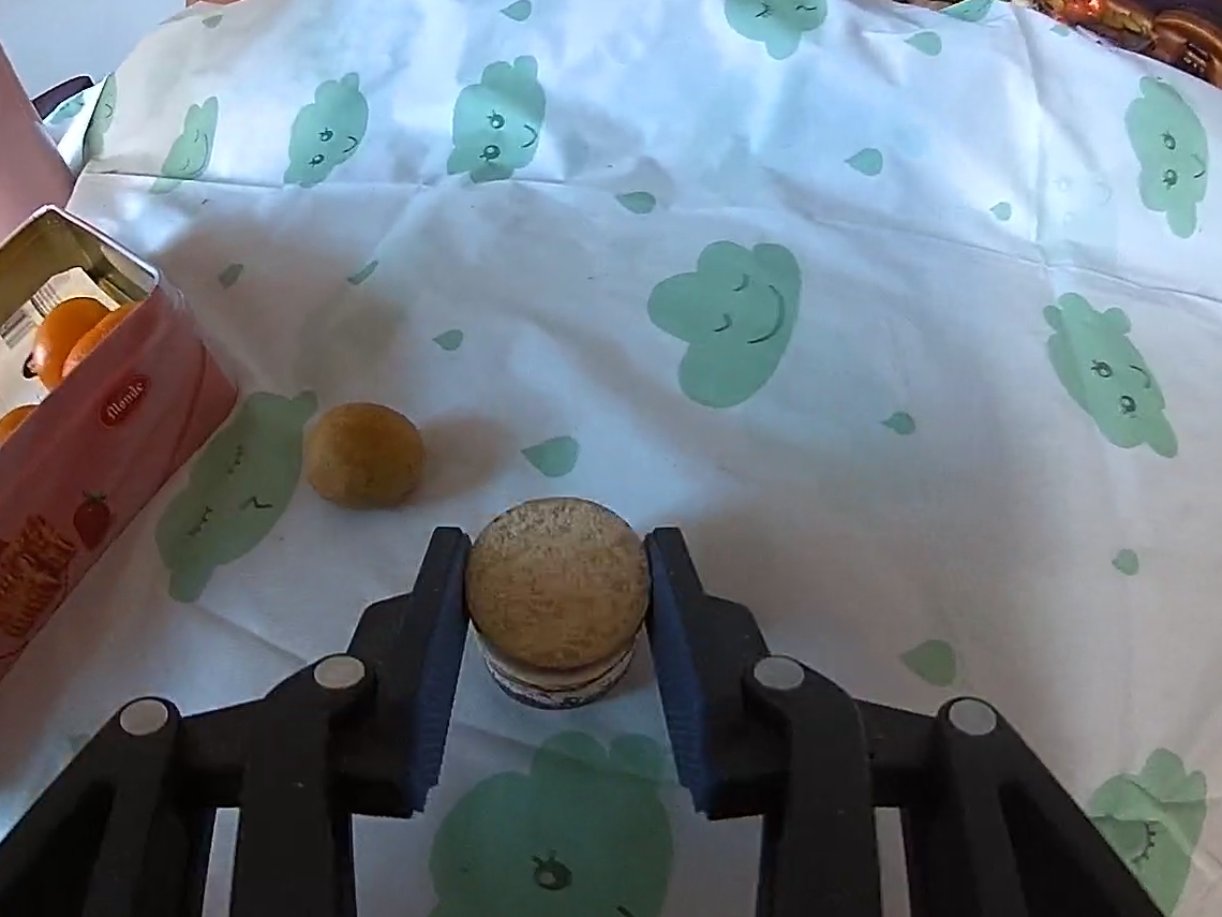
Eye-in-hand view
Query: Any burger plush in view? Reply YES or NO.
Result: NO
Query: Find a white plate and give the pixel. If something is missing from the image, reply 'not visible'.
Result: not visible
